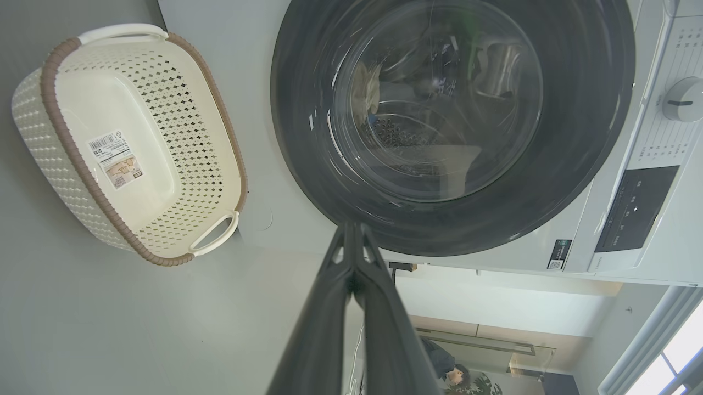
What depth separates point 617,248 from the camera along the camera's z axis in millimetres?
387

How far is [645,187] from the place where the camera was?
0.334 m

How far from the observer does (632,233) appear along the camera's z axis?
0.372m

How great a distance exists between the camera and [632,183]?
0.334m
